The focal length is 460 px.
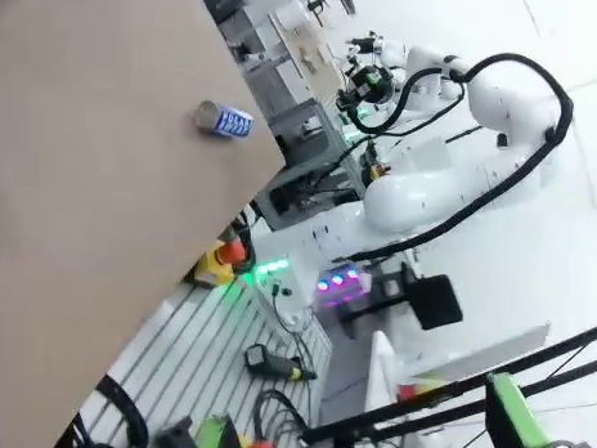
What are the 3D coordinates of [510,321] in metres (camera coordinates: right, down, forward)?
(1.775, 0.796, 3.554)

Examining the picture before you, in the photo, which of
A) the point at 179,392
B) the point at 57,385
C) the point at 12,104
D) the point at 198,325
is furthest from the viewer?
the point at 198,325

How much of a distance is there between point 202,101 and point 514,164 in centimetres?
61.8

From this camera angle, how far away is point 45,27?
0.49 metres

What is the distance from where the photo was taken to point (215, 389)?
29.49 inches

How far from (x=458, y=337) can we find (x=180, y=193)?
3.60 meters

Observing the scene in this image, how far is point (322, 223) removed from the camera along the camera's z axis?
1.00 m

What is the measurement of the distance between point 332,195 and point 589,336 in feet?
8.95

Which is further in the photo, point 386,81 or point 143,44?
point 386,81

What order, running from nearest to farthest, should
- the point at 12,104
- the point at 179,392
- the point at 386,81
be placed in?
1. the point at 12,104
2. the point at 179,392
3. the point at 386,81

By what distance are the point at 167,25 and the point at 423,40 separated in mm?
4199

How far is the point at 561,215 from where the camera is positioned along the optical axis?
451.2cm

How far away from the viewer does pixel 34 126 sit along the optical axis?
1.424 feet

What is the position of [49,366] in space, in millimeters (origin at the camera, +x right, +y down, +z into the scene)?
(-217, 114, 348)

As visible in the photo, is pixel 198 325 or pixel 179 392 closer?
pixel 179 392

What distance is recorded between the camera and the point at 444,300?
3.38 meters

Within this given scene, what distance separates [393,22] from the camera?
4477mm

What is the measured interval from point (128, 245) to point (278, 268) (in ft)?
1.74

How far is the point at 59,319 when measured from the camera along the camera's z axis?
15.03 inches

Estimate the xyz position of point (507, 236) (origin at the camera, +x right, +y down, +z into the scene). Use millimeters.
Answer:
(2301, 99, 4769)

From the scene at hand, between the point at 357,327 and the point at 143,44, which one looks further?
the point at 357,327

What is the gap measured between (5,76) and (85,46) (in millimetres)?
168

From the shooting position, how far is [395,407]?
0.71m
